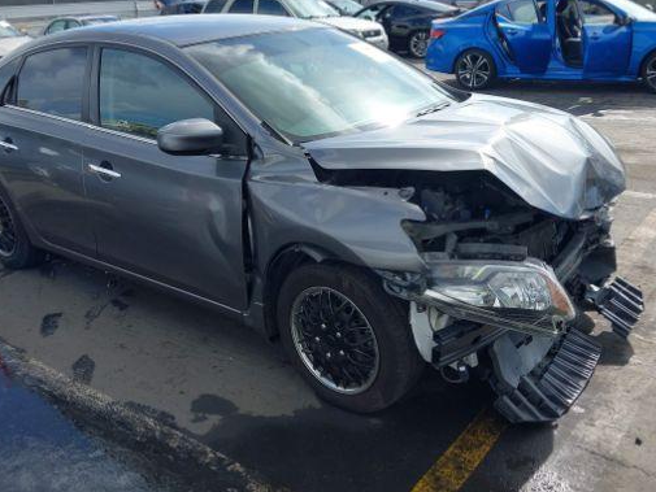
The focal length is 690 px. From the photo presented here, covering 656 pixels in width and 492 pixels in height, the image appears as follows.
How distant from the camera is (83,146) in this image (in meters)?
3.97

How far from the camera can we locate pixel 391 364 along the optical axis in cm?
300

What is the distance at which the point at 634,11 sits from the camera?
32.9 feet

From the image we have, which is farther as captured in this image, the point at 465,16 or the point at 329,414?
the point at 465,16

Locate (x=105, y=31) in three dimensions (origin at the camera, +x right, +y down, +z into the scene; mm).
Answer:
(-1315, -1269, 4018)

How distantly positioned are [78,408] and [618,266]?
350cm

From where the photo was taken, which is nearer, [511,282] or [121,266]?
[511,282]

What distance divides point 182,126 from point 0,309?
85.1 inches

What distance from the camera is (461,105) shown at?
4.02 meters

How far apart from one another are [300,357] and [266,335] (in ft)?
0.74

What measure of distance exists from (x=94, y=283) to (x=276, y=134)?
2212mm

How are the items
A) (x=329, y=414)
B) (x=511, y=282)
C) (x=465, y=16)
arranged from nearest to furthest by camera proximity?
(x=511, y=282), (x=329, y=414), (x=465, y=16)

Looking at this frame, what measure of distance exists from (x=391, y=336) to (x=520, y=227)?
89 cm

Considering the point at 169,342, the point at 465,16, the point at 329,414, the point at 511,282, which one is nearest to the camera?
the point at 511,282

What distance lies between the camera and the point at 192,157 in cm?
346

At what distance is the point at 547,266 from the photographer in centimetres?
284

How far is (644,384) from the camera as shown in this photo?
3.40 m

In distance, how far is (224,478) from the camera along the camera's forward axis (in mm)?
2875

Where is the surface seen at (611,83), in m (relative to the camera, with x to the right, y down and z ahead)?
(4.54, -2.61, 11.22)

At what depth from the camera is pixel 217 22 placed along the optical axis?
4121 millimetres

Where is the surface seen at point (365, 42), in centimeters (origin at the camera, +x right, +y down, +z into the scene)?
(25, -134, 452)

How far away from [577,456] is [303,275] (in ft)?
4.51

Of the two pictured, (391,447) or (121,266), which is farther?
(121,266)
